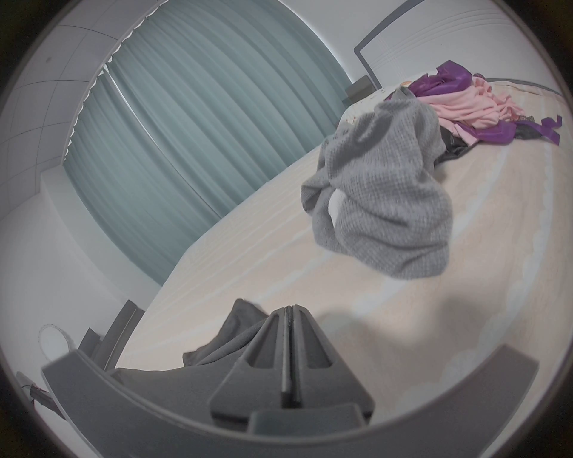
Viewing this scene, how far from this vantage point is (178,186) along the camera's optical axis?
1.256m

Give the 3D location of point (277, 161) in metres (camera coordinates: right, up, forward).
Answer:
(-0.077, 0.570, 1.249)

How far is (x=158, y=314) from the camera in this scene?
426 millimetres

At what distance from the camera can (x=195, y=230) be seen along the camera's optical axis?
148.0cm

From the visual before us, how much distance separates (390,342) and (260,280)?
0.179 meters

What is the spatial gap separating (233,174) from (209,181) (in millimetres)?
237

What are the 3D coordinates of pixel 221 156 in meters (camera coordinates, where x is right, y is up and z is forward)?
(-0.550, 0.617, 1.183)

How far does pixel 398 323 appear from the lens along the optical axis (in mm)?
80

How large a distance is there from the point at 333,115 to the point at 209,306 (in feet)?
5.099

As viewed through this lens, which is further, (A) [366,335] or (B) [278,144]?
(B) [278,144]

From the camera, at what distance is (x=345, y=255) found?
156 millimetres

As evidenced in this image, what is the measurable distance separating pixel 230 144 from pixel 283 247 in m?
1.249

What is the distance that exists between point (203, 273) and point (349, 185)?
0.456 m

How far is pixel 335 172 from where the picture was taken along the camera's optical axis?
0.136 m

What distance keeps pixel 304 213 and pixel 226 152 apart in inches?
47.29

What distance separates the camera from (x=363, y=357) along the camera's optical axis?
7.8 centimetres

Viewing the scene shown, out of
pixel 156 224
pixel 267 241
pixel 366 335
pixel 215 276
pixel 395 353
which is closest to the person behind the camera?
pixel 395 353

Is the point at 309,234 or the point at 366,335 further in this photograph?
the point at 309,234

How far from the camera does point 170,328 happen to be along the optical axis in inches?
11.22

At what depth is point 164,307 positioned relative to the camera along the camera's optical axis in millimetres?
438

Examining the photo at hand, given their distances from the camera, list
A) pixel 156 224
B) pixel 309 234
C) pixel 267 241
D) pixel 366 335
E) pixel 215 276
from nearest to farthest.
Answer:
pixel 366 335 < pixel 309 234 < pixel 267 241 < pixel 215 276 < pixel 156 224

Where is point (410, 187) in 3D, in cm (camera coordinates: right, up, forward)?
(7.5, 2.5, 7.6)

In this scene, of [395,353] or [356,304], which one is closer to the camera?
[395,353]
